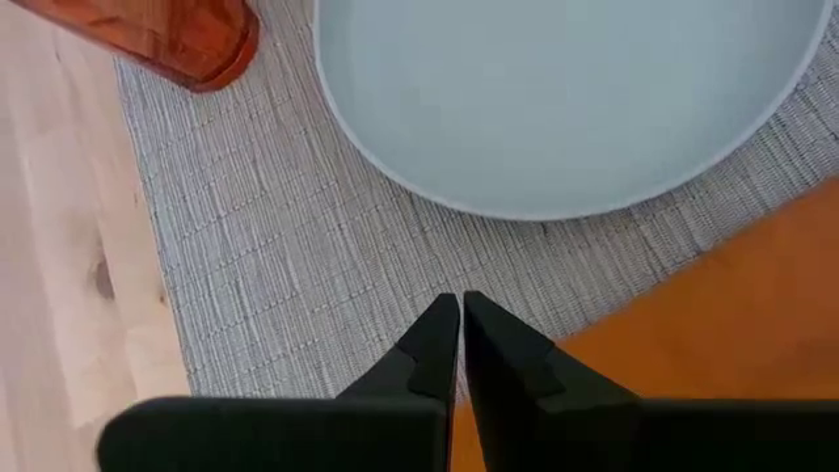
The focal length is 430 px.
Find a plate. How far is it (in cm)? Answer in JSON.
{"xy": [540, 110], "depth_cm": 18.8}
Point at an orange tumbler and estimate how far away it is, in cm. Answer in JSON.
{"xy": [190, 38], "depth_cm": 20.7}
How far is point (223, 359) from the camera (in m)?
0.212
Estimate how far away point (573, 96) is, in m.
0.185
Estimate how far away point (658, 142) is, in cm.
17.2
